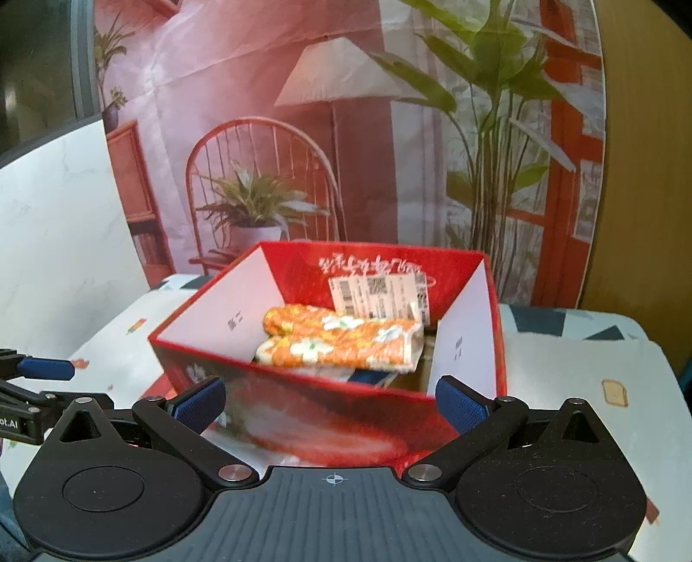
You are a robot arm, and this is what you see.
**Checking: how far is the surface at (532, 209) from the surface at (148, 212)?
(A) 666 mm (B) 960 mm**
(B)

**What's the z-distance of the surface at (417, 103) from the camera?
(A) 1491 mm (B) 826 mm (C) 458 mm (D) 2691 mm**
(C)

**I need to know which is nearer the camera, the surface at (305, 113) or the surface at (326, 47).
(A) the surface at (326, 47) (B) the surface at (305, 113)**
(A)

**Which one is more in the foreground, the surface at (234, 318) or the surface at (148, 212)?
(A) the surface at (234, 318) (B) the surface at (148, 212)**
(A)

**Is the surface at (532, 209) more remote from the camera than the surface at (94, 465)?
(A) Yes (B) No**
(A)

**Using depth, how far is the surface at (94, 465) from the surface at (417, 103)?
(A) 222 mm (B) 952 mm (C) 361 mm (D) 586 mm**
(D)

